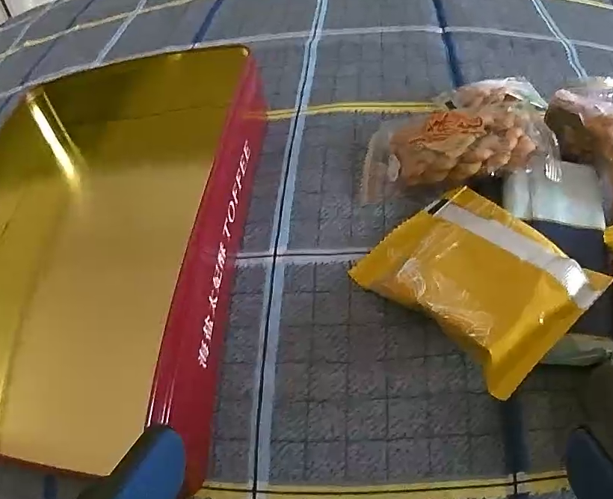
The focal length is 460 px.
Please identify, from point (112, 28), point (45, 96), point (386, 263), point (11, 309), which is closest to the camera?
point (386, 263)

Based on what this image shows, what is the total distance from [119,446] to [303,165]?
172 millimetres

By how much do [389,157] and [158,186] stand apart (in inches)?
5.28

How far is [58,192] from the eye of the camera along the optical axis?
10.94 inches

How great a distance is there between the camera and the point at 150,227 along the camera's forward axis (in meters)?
0.247

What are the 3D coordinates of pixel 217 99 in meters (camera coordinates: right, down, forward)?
(-0.059, -0.098, 0.286)

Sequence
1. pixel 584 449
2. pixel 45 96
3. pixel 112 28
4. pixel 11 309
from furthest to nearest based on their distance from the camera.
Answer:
pixel 112 28
pixel 45 96
pixel 11 309
pixel 584 449

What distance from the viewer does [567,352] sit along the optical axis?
161 millimetres

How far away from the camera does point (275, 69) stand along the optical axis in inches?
12.48

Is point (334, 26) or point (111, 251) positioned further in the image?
point (334, 26)

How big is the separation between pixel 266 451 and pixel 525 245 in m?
0.135

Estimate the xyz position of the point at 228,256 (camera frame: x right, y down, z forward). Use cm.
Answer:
(-3.6, 0.3, 21.2)

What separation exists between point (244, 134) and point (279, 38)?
156mm

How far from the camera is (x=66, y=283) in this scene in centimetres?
23.4

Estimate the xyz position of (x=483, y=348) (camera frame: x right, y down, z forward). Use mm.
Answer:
(61, 34, 149)

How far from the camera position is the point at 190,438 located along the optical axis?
15.7cm

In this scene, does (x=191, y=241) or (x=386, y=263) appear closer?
(x=191, y=241)

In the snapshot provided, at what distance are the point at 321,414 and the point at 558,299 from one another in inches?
4.06

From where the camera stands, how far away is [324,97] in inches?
11.39

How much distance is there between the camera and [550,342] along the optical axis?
0.141 metres

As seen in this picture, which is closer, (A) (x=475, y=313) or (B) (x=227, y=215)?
(A) (x=475, y=313)

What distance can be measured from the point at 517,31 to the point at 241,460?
36.8cm

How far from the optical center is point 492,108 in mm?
224
